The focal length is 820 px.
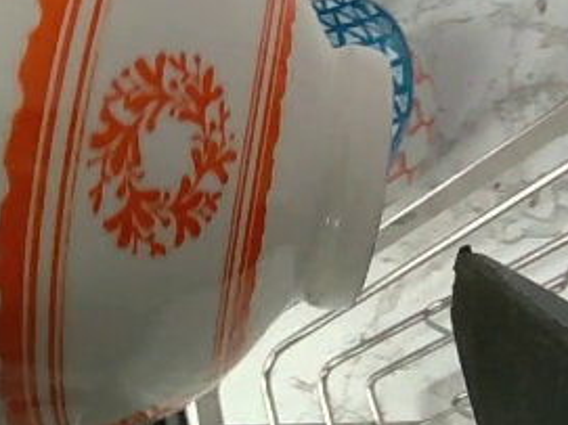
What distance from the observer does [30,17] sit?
0.331ft

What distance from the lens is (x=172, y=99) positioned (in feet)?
0.354

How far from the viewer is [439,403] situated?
1.247ft

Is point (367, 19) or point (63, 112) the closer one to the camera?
point (63, 112)

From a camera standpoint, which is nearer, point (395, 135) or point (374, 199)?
point (374, 199)

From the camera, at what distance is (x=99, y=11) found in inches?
4.08

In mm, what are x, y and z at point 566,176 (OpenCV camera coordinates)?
(119, -16, 353)

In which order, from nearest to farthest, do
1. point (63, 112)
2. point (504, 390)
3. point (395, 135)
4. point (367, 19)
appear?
point (63, 112)
point (504, 390)
point (395, 135)
point (367, 19)

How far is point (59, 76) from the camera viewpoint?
0.101m

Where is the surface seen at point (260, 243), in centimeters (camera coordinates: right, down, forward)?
(-0.4, 0.4, 12.1)

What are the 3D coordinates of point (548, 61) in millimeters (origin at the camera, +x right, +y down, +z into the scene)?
(117, -68, 369)

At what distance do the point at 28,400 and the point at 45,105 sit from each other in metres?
0.043

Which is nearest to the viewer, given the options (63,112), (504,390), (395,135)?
(63,112)

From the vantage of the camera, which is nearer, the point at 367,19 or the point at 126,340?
the point at 126,340

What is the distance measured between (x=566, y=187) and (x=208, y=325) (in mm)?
267

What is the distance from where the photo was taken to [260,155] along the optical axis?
0.117 m

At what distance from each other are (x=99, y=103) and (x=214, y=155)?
18mm

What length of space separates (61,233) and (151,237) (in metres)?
0.012

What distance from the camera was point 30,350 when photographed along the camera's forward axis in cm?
11.0

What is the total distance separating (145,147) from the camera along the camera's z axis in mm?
106

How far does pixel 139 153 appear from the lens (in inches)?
4.16

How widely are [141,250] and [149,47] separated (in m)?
0.027

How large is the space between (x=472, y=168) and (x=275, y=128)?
14.6 cm
